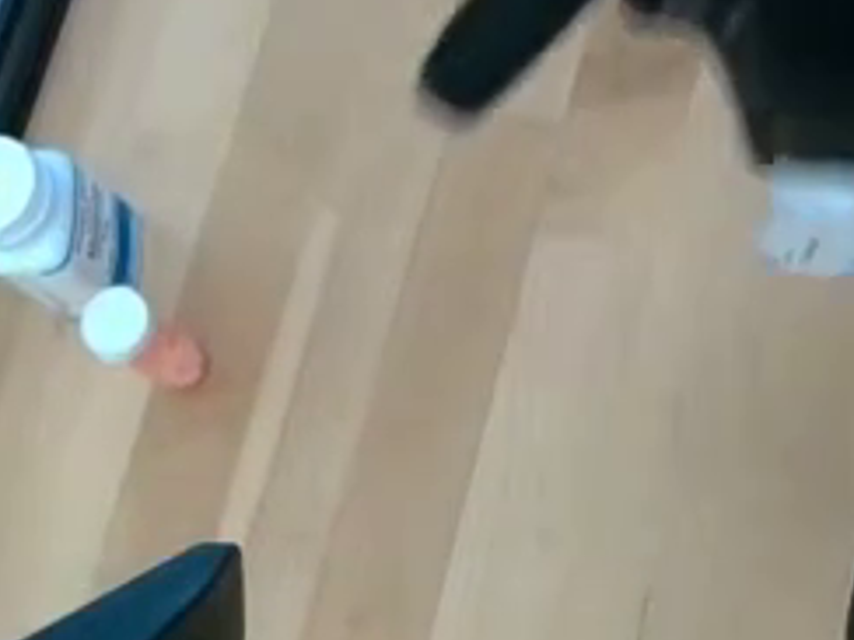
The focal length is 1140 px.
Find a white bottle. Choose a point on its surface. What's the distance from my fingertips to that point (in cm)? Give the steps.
Where the fingertips would meet: pixel (552, 612), depth ≈ 11.0 cm
White bottle: pixel (54, 229), depth ≈ 42.1 cm
Forward = object depth - fingertip depth = 42.1 - 11.0 = 31.1 cm
Right of the fingertips ≈ -15.7 cm
Down from the fingertips ≈ -8.8 cm
Total distance = sqrt(forward^2 + right^2 + down^2) = sqrt(31.1^2 + (-15.7)^2 + (-8.8)^2) = 35.9 cm
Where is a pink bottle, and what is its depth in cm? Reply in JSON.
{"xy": [138, 344], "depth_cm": 40.8}
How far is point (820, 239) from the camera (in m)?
0.306
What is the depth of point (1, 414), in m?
0.482
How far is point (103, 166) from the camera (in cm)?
49.9
